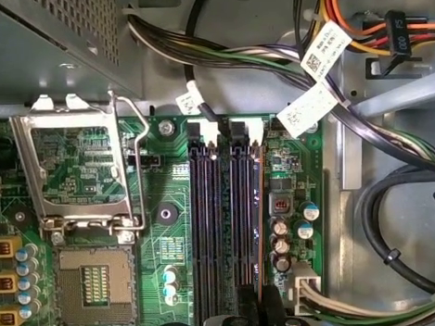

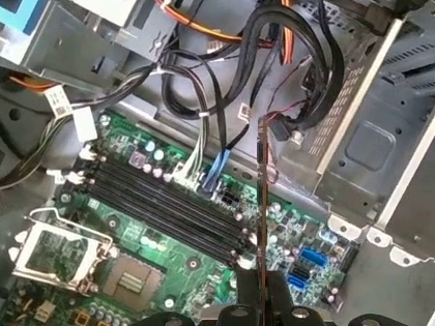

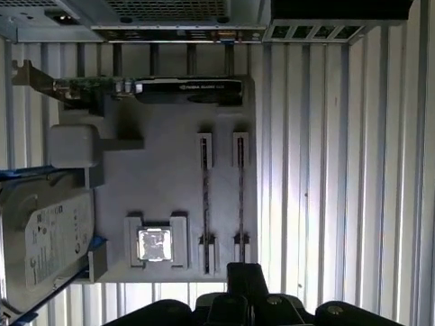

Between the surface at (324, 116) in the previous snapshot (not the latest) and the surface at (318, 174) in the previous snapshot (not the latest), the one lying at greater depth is the surface at (324, 116) in the previous snapshot (not the latest).
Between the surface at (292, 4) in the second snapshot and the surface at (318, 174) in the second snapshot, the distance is 5.5 in.
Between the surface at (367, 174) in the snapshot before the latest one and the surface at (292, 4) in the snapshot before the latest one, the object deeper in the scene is the surface at (367, 174) in the snapshot before the latest one.
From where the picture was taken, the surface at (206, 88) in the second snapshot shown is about 13.6 in away.
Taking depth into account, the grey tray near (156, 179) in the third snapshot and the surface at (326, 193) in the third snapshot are 7.1 in apart.
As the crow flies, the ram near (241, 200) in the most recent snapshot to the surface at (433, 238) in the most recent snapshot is 8.2 in.
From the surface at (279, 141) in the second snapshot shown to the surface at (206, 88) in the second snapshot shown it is 3.0 in.
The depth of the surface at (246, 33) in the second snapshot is 10.4 in.
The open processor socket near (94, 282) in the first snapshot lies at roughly 7.5 in from the camera.
